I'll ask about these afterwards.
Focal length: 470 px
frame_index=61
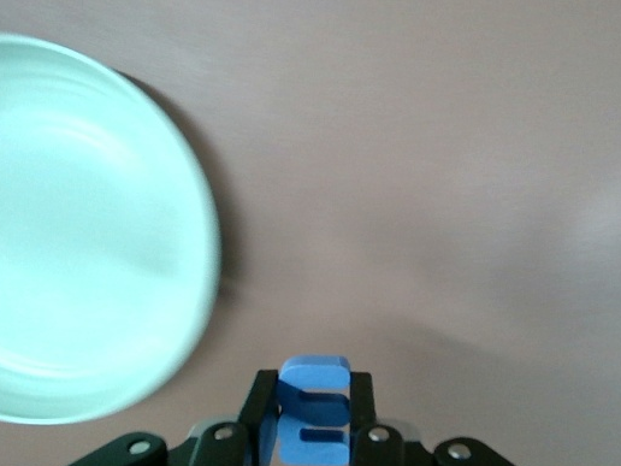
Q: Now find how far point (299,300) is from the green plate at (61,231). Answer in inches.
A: 5.3 in
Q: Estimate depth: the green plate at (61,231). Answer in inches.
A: 10.4 in
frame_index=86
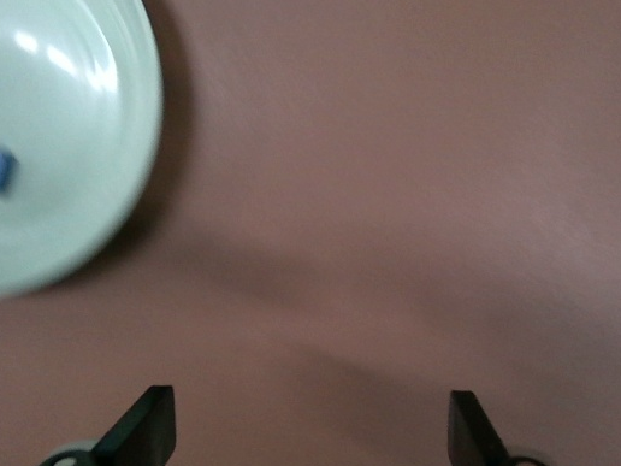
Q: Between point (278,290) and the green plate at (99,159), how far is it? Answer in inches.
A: 4.5 in
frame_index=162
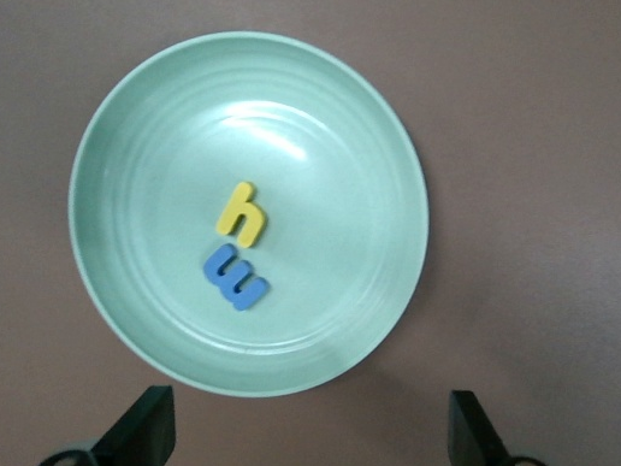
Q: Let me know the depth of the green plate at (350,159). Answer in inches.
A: 10.3 in
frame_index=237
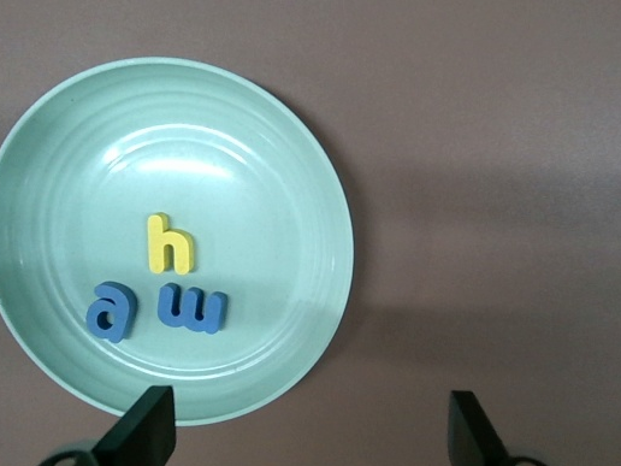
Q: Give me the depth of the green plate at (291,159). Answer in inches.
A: 9.9 in
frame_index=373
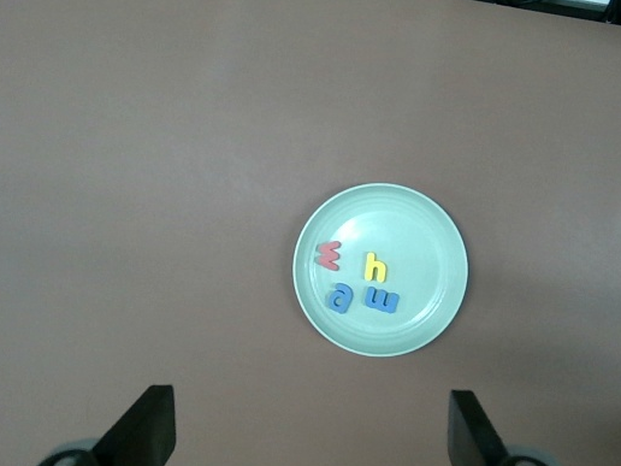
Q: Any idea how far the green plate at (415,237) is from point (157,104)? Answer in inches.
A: 14.1 in
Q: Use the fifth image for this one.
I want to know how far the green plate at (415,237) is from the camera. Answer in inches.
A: 21.4 in
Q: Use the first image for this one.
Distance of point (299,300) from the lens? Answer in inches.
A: 10.4 in
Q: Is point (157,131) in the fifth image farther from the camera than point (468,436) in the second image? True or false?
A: True
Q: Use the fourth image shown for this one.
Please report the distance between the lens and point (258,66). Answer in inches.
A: 10.2 in
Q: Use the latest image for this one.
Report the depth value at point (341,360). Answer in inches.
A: 22.2 in
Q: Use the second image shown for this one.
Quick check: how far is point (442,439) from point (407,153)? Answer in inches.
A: 6.4 in
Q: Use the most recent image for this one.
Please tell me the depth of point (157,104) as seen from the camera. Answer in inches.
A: 23.5 in
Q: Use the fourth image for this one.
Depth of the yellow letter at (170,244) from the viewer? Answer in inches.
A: 10.5 in
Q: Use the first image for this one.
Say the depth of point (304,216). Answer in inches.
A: 10.1 in
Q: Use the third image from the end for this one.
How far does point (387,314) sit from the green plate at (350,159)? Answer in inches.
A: 3.5 in
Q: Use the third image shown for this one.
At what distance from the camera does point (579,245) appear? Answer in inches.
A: 10.0 in
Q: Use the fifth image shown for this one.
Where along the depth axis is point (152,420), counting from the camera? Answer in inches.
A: 5.3 in
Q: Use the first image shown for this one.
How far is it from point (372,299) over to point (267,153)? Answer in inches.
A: 3.9 in
